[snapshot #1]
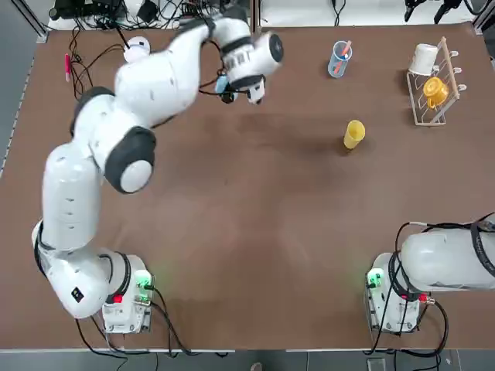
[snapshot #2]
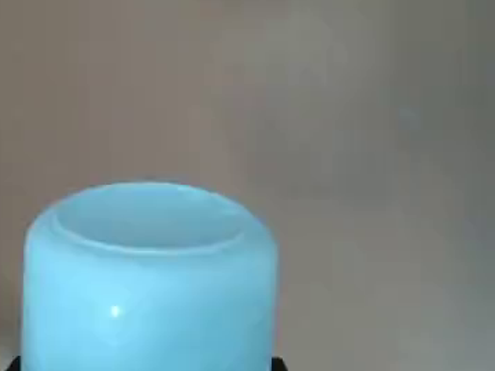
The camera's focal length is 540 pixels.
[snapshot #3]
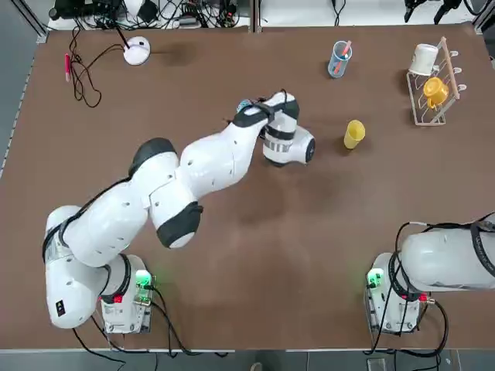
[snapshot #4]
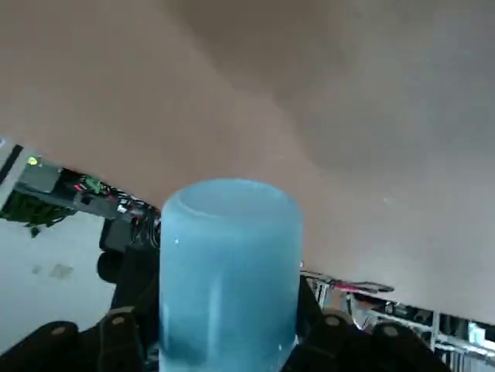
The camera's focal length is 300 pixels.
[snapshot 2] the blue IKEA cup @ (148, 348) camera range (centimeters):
9.9
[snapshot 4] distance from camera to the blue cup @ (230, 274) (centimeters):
10.0
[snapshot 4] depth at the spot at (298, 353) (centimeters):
8.0
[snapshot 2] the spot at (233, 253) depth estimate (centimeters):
10.8
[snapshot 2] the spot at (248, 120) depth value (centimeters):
29.3
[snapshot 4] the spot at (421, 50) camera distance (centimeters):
11.3
